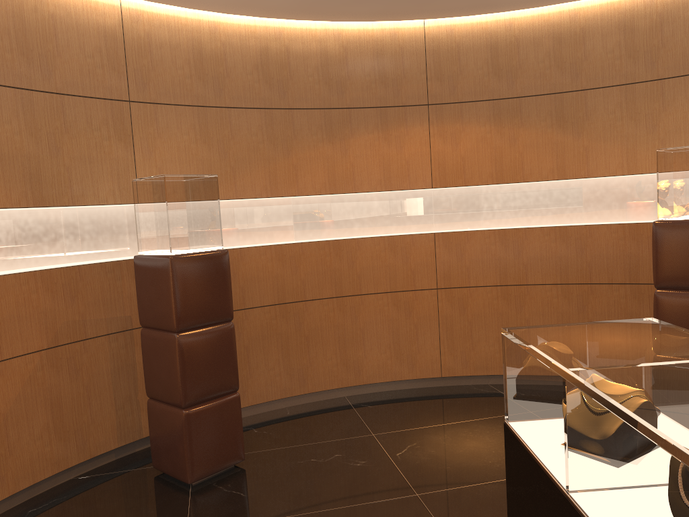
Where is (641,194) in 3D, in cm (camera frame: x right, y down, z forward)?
(247, -53, 497)

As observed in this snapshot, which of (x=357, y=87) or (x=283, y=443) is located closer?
(x=283, y=443)

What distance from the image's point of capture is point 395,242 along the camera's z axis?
5.43m

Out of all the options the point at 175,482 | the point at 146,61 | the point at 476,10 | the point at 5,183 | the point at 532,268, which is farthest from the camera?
the point at 532,268

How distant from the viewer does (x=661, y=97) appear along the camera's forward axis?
15.8 feet

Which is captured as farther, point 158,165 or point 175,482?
point 158,165

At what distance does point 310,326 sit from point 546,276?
2.15m

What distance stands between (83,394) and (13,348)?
613 millimetres

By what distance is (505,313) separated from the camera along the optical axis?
5.45 m

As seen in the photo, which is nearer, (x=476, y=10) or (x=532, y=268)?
(x=476, y=10)

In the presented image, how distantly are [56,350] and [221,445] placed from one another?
126cm

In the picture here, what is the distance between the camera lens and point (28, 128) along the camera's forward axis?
3.79m

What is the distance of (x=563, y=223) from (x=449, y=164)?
1.13 meters

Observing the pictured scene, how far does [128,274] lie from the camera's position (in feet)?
14.3

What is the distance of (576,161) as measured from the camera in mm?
5159

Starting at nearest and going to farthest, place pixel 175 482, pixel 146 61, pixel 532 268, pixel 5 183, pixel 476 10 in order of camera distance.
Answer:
pixel 5 183 → pixel 175 482 → pixel 146 61 → pixel 476 10 → pixel 532 268

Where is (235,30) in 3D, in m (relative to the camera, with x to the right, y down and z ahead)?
(-0.89, -1.86, 4.86)

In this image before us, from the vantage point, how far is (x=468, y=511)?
333 cm

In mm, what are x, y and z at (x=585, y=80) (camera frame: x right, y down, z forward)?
(2043, -1511, 5067)

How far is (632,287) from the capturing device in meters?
5.07

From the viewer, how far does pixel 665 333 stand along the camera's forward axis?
6.81ft

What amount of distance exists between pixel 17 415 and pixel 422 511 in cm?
253

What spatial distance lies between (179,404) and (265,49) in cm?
296
